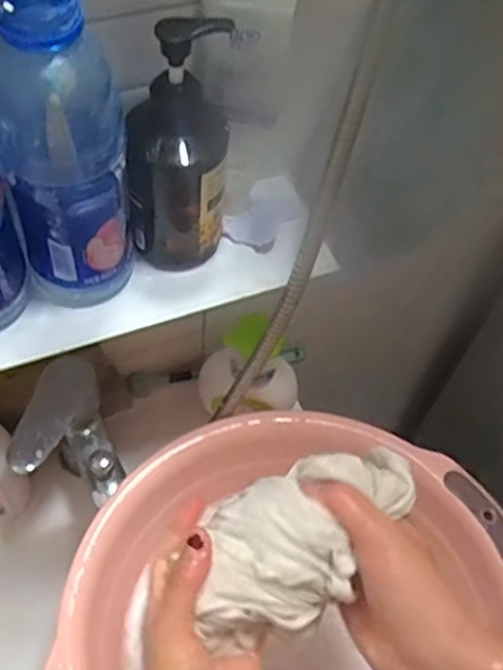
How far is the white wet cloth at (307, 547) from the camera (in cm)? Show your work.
Endpoints: (196, 604), (416, 494)
Actual size: about 14.3 cm
Apparent size = sqrt((416 - 196)^2 + (604 - 494)^2) = 246 px
Focal length: about 720 px
Distance from the camera = focal length * actual size / apparent size = 720 * 14.3 / 246 = 41.9 cm
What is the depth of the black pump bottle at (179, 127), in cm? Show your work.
Endpoints: (183, 17), (171, 270)
Actual size: about 16.2 cm
Apparent size = sqrt((183 - 171)^2 + (270 - 17)^2) = 253 px
Distance from the camera = focal length * actual size / apparent size = 720 * 16.2 / 253 = 46.1 cm
